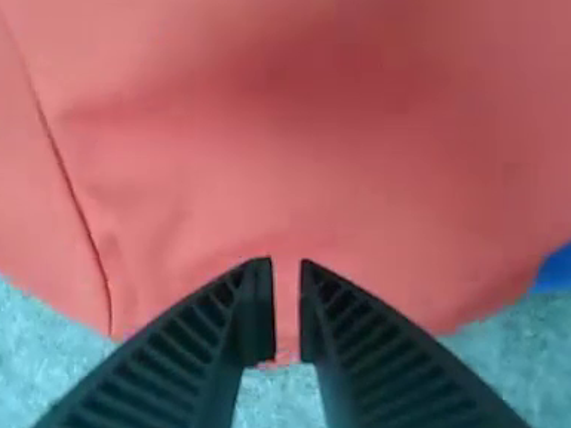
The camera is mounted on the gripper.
The distance from the camera to pixel column 67, row 22 comes out to 192 mm.
Pixel column 334, row 313 has a depth from the camera of 118 mm.
Of the pair pixel column 202, row 175 and pixel column 94, row 362, the one farther out is pixel column 94, row 362.
Looking through the camera, pixel column 147, row 110 is about 196 mm away.
The camera sees pixel column 101, row 196 at a depth of 210 mm.
